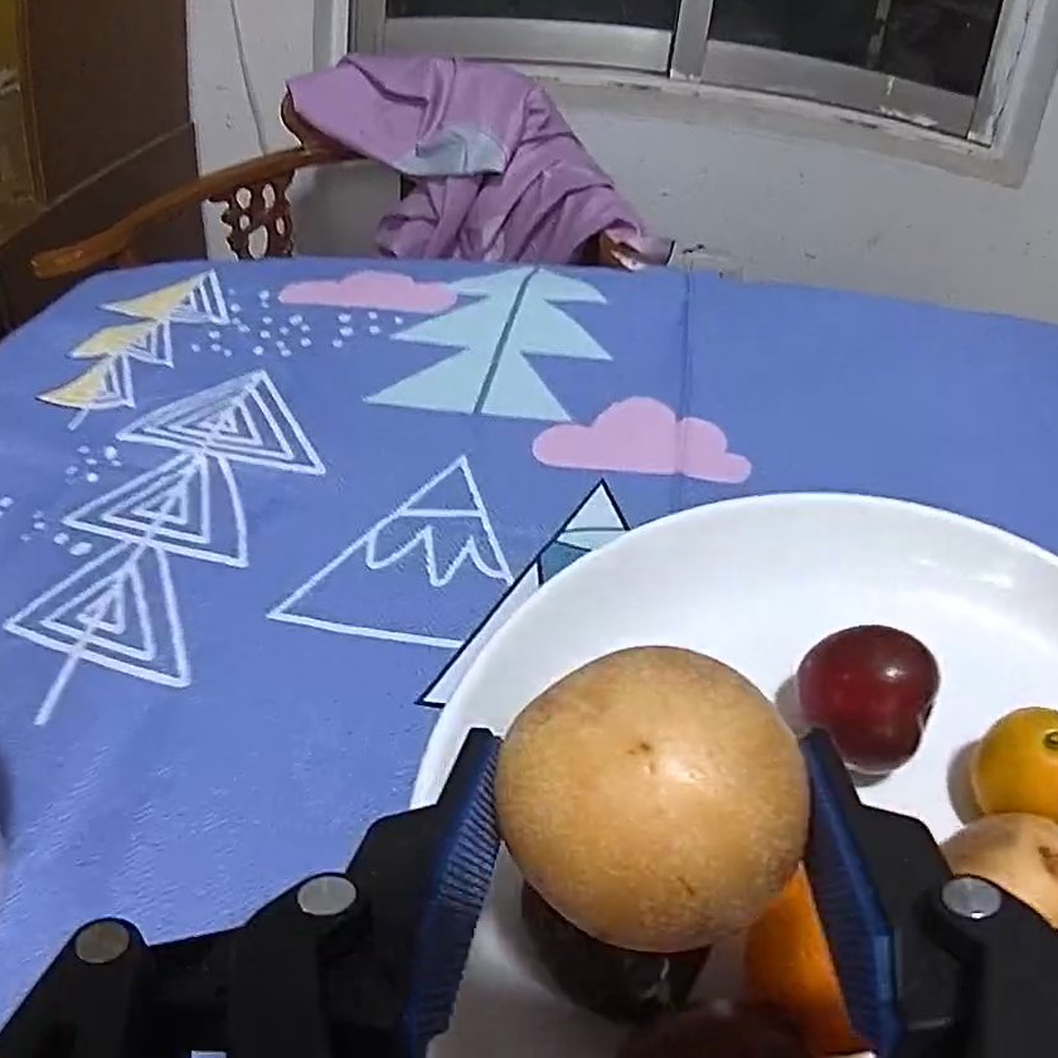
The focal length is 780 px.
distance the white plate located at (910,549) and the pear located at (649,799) Approx. 18.4cm.
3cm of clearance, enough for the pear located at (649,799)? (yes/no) No.
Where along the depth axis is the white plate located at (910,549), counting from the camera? Approx. 25.2cm.
